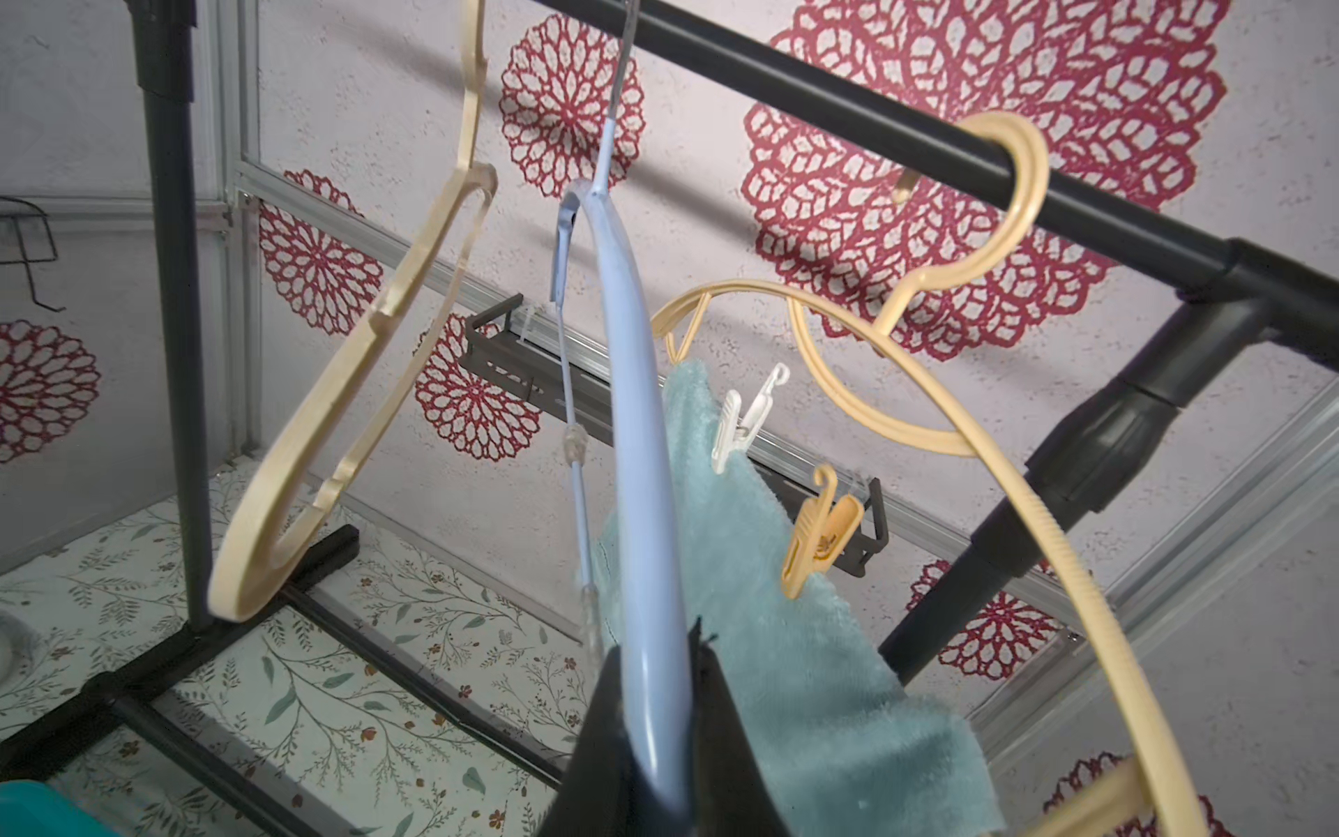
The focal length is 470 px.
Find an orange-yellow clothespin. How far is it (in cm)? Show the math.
Pixel: (825, 524)
Edge pixels: (794, 526), (845, 545)
Span in the image = √((845 - 794)² + (545 - 526)²) = 54 px
Physical span ≈ 2.8 cm
Distance = focal length · physical span / span in the image = 470 · 2.8 / 54 = 24.4 cm
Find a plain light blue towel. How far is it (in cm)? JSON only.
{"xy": [872, 762], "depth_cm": 18.3}
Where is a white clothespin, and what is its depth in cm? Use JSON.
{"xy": [736, 434], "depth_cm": 29.4}
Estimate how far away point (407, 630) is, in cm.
64.7
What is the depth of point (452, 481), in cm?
74.3
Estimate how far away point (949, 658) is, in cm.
62.5
